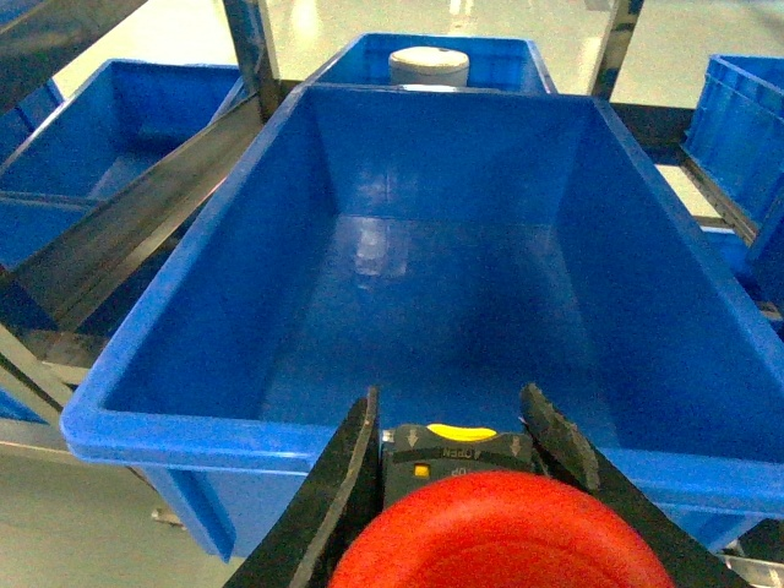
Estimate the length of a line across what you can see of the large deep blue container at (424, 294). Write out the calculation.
Physical size ≈ 35.6 cm
Endpoints: (138, 300), (741, 288)
Size in pixels = √((741 - 138)² + (300 - 288)²) = 603 px
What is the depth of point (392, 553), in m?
0.059
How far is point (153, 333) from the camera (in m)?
0.261
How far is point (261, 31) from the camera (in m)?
0.909
